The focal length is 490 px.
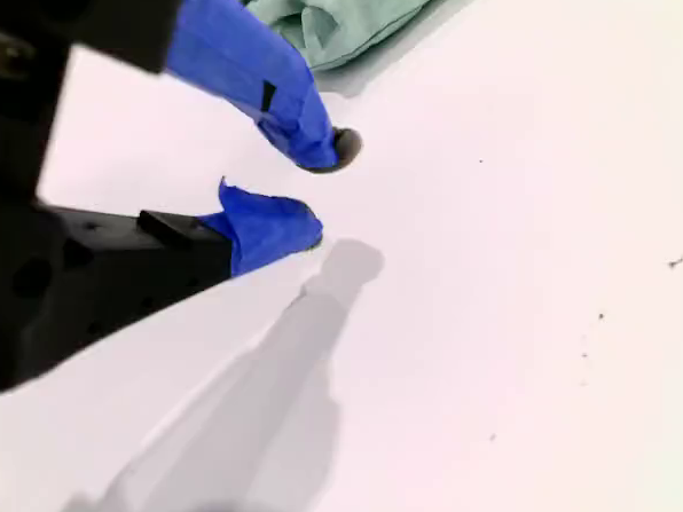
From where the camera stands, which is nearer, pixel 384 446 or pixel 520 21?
pixel 384 446

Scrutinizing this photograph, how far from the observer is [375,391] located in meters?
0.131

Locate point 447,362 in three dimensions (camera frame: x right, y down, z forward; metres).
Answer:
(0.027, 0.030, 0.128)

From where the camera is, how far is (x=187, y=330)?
0.173 metres

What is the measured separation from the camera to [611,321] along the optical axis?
0.117 m

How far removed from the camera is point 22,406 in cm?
18.2

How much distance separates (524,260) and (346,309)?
0.054 meters

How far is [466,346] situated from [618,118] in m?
0.095

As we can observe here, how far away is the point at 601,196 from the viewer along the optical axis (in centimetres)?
13.9

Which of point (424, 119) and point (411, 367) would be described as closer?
point (411, 367)

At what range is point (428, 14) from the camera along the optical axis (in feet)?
0.795

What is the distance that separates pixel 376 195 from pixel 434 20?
0.401 feet

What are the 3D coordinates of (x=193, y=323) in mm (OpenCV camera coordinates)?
(-51, 26, 174)

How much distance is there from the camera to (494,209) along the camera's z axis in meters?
0.151

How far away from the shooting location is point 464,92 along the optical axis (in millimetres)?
193

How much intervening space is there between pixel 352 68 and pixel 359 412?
183mm

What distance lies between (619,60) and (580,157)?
0.170ft

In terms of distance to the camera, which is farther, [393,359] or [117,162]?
[117,162]

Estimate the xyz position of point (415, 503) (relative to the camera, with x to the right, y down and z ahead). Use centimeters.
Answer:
(1.6, 5.9, 11.1)

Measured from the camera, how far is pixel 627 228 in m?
0.130

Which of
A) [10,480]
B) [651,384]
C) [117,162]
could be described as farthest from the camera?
[117,162]

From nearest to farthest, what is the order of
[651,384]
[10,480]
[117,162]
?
[651,384], [10,480], [117,162]

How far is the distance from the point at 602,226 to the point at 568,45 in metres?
0.096
